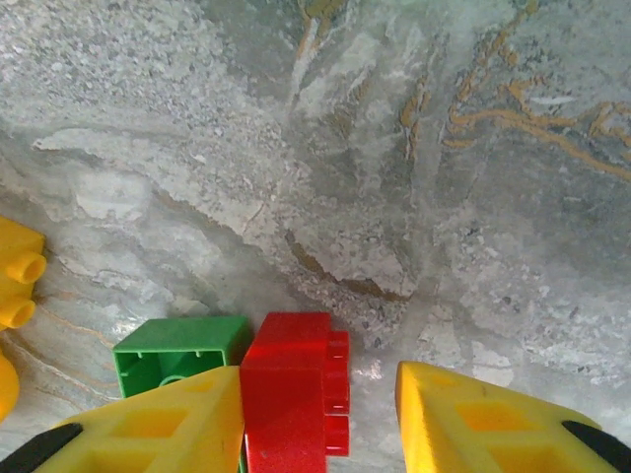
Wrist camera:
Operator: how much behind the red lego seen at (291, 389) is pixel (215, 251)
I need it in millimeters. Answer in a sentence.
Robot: The camera's distance to pixel (215, 251) is greater than its distance to the red lego seen at (291, 389) by 28 mm.
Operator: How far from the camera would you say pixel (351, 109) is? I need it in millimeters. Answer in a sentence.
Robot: Pixel (351, 109) sits 102 mm from the camera.
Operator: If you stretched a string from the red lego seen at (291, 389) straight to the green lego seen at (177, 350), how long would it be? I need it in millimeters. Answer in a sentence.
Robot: The green lego seen at (177, 350) lies at a distance from the red lego seen at (291, 389) of about 34 mm.
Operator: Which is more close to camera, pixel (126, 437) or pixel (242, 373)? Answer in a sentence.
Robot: Between pixel (126, 437) and pixel (242, 373), the one closer to the camera is pixel (126, 437).
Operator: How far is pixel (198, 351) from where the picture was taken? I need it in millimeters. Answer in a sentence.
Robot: Looking through the camera, pixel (198, 351) is about 100 mm away.
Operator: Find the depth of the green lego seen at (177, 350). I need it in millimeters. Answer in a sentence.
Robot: The depth of the green lego seen at (177, 350) is 100 mm.
